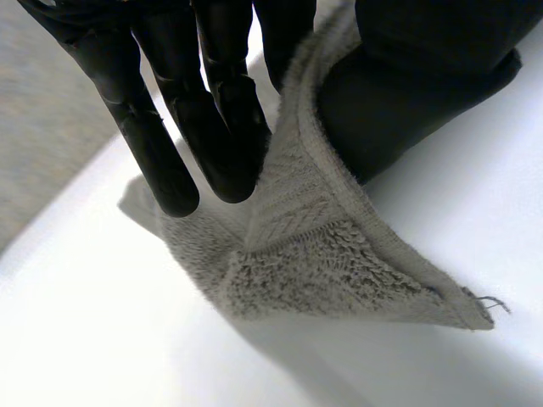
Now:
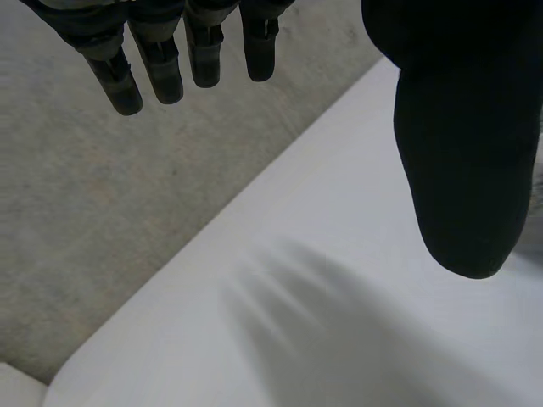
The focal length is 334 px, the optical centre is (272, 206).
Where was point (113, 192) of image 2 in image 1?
[22, 103]
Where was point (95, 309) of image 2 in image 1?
[24, 207]
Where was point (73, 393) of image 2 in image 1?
[14, 266]
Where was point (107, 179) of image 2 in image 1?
[14, 91]
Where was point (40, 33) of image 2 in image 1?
out of view
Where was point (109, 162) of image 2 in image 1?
[14, 75]
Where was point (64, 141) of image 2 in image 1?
out of view
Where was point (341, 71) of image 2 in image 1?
out of view
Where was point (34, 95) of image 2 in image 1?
out of view
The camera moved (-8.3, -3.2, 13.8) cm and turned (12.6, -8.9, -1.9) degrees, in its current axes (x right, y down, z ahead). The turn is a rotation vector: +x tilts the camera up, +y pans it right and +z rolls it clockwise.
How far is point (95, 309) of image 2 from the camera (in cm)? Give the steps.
Same point in image 1: (24, 207)
Lens distortion: small
Corrected for the turn = (24, 207) rotated by (-12.6, 8.9, 1.9) degrees = (92, 271)
Shift in y = 271 - 309 = -38 px
Pixels from centre = 271 - 206 = 65 px
Depth = (focal length · move down - pixels from centre · move ahead) / shift = (334 · (-3.2) - 65 · 13.8) / (-38) = (-1068.8 - 897) / (-38) = -1965.8 / (-38) = 51.7 cm
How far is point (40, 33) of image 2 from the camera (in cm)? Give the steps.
Same point in image 1: out of view, so can't triangulate
Depth ≈ 43.4 cm
